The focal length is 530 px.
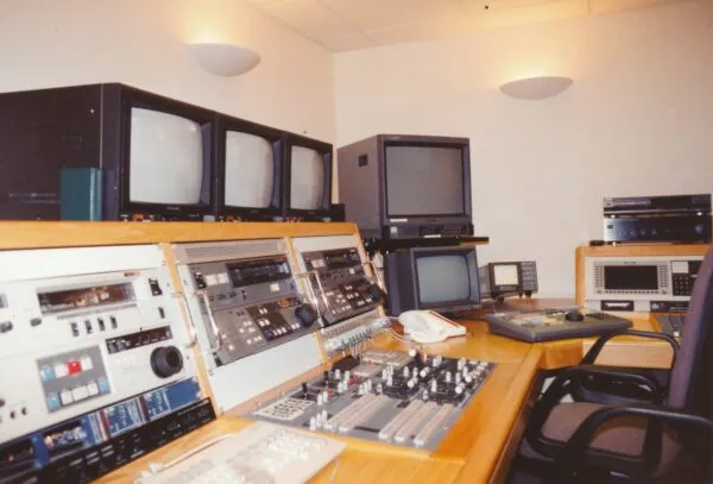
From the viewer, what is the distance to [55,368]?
0.91 meters

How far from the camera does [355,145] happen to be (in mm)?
2541

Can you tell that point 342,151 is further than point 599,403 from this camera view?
Yes

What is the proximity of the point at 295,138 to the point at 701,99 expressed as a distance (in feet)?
7.85

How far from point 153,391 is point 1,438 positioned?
11.2 inches

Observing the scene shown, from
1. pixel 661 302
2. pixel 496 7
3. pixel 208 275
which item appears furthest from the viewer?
pixel 496 7

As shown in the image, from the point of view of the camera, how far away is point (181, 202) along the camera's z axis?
148cm

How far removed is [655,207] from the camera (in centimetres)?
254

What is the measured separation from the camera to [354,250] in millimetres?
2020

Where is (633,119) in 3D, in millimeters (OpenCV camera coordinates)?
(1593, -703, 3031)

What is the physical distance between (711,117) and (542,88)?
0.91m

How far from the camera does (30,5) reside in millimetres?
1937

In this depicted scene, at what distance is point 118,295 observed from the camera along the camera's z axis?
1.06 metres

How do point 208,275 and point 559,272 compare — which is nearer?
point 208,275

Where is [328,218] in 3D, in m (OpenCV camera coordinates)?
(-0.11, -0.09, 2.10)

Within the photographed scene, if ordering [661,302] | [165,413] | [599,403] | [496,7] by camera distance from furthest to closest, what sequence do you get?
[496,7]
[661,302]
[599,403]
[165,413]

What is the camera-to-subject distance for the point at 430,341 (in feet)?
6.41

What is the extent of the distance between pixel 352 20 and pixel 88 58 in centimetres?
161

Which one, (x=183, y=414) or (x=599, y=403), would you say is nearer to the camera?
(x=183, y=414)

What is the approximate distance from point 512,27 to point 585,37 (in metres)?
0.43

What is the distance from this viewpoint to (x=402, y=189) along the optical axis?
2.44 m

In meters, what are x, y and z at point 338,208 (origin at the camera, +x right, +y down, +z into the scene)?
(-0.08, -0.14, 2.21)

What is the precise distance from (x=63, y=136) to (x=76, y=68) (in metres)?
1.00
